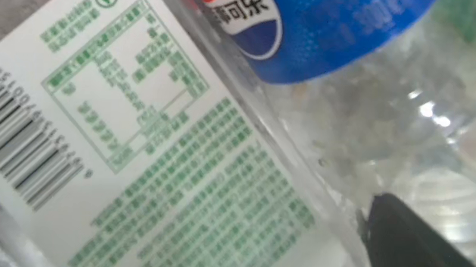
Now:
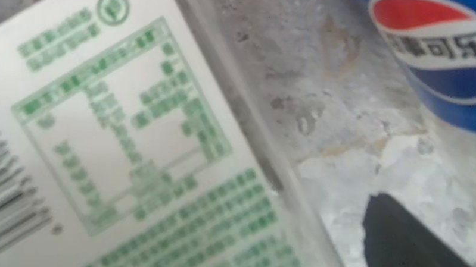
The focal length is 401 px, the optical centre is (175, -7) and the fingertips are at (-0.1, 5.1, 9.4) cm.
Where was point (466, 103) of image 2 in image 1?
[266, 55]
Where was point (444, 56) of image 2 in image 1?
[240, 18]
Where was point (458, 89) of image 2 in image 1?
[257, 46]
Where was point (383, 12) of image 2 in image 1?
out of view
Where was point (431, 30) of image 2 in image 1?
out of view
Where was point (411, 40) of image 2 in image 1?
[220, 9]
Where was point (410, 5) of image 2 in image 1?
out of view
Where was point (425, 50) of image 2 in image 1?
[229, 16]
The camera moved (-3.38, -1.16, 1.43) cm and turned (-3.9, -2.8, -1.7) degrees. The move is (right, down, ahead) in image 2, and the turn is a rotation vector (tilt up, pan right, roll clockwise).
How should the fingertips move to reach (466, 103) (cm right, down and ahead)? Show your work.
In image 1: (266, 55)
Lens distortion: small
Corrected for the turn = (266, 55) rotated by (3.9, 2.8, 1.7) degrees = (285, 31)
Shift in x = 285 - 466 = -181 px
Pixels from centre = 285 - 175 = 110 px
Depth = (focal length · move right - pixels from centre · move ahead) / shift = (401 · (-3.38) - 110 · 1.43) / (-181) = (-1355.38 - 157.3) / (-181) = -1512.68 / (-181) = 8.4 cm
Right of the camera = (x - centre x) · depth / focal length = (466 - 175) · 8.4 / 401 = 6.1 cm
Down from the camera = (y - centre y) · depth / focal length = (103 - (-7)) · 8.4 / 401 = 2.3 cm
Offset = (right, down, depth) - fingertips = (6.1, 2.3, 8.4) - (-0.1, 5.1, 9.4) = (6.2, -2.8, -1.0) cm
Between the fingers? no
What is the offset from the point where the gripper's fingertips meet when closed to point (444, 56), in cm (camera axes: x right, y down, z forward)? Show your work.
In image 1: (240, 18)
Lens distortion: small
Corrected for the turn = (240, 18) rotated by (3.9, 2.8, 1.7) degrees = (260, -7)
Shift in x = 260 - 444 = -184 px
Pixels from centre = 260 - 175 = 85 px
Depth = (focal length · move right - pixels from centre · move ahead) / shift = (401 · (-3.38) - 85 · 1.43) / (-184) = (-1355.38 - 121.55) / (-184) = -1476.93 / (-184) = 8.0 cm
Right of the camera = (x - centre x) · depth / focal length = (444 - 175) · 8.0 / 401 = 5.4 cm
Down from the camera = (y - centre y) · depth / focal length = (56 - (-7)) · 8.0 / 401 = 1.3 cm
Offset = (right, down, depth) - fingertips = (5.4, 1.3, 8.0) - (-0.1, 5.1, 9.4) = (5.5, -3.8, -1.4) cm
Between the fingers? no
